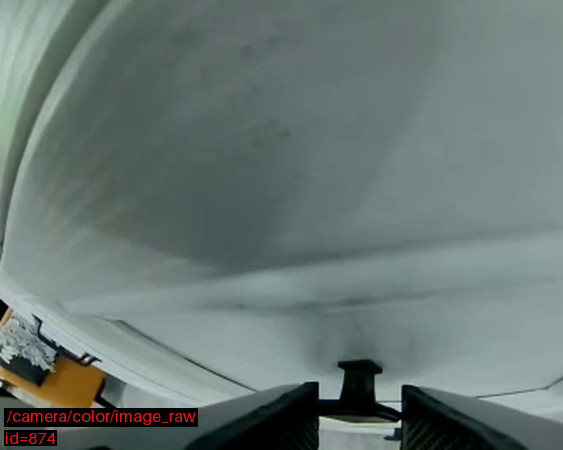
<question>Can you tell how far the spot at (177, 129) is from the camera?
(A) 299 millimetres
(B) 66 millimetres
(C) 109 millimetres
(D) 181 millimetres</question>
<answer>B</answer>
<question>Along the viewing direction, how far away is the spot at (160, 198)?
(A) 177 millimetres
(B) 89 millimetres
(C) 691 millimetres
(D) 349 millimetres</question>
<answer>B</answer>
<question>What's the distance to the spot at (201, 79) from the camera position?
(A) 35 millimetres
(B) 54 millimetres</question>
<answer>B</answer>
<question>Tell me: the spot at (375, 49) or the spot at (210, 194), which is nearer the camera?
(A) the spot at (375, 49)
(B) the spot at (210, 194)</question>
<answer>A</answer>
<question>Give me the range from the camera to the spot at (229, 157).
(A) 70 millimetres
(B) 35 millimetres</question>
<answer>A</answer>
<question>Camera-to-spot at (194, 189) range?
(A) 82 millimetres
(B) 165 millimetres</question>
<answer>A</answer>
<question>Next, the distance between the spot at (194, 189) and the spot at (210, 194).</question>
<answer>5 millimetres</answer>
